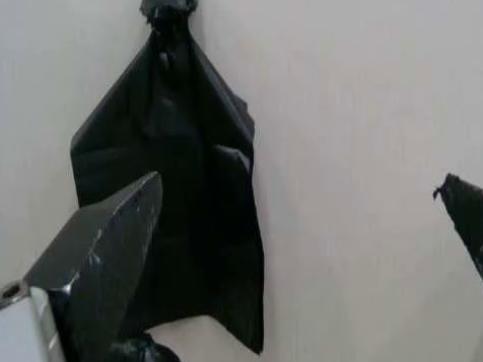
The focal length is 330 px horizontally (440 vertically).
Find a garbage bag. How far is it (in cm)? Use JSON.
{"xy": [170, 119], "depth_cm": 50.0}
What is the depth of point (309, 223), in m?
0.539
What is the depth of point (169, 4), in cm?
43.7
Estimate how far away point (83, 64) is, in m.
0.506
